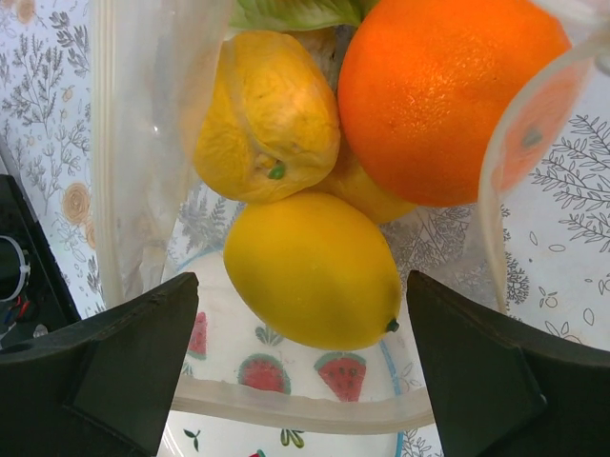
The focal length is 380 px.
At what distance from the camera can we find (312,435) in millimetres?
246

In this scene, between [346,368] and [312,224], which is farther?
[346,368]

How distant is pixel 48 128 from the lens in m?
0.370

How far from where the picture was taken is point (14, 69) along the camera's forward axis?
393 millimetres

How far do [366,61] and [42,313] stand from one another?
0.387 m

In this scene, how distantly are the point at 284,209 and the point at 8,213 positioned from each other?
1.223ft

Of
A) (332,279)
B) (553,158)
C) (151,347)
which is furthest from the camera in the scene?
(553,158)

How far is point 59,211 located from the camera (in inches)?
14.22

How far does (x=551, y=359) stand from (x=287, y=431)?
227 millimetres

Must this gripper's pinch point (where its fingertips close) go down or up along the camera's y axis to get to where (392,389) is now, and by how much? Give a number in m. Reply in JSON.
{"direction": "down", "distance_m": 0.075}

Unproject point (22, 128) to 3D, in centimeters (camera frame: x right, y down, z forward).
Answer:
(-29.5, -10.9, 38.6)

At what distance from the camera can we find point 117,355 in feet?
0.283

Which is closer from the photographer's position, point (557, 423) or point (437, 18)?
point (557, 423)

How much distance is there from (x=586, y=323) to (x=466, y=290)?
0.060 m

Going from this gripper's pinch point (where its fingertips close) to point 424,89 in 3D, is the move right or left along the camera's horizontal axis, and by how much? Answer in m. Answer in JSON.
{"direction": "right", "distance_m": 0.040}

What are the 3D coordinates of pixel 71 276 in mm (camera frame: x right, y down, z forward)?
(-223, 42, 353)

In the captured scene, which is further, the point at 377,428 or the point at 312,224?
the point at 377,428

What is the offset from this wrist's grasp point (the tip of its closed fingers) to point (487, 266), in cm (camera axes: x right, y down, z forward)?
(10.5, 0.0, 6.3)

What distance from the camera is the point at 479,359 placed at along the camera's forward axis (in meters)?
0.087

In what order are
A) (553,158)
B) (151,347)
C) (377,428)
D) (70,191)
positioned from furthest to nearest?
(70,191), (377,428), (553,158), (151,347)

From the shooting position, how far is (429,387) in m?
0.122

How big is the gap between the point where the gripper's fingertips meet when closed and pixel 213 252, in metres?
0.135

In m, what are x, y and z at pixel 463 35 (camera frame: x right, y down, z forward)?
(0.049, -0.062, 0.116)

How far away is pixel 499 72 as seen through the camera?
4.54 inches

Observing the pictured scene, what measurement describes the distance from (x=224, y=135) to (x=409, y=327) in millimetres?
164

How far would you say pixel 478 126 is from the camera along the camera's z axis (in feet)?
0.399

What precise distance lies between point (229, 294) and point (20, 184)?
28.4cm
